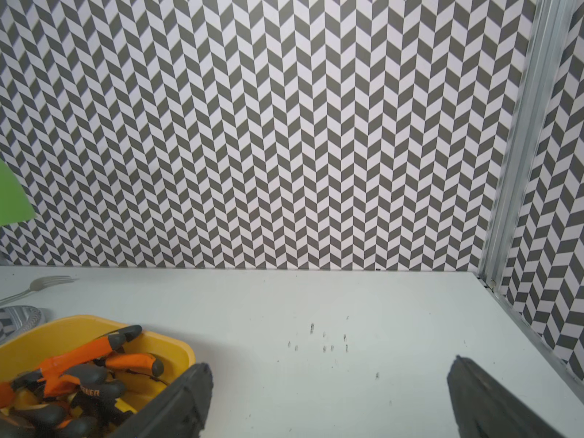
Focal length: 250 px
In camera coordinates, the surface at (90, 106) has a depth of 51 centimetres.
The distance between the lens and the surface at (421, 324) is 37 centimetres.
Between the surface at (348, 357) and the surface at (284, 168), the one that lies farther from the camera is the surface at (284, 168).
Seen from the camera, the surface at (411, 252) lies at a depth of 50 centimetres.
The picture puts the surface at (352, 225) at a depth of 50 centimetres.
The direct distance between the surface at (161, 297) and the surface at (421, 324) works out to 46 centimetres.
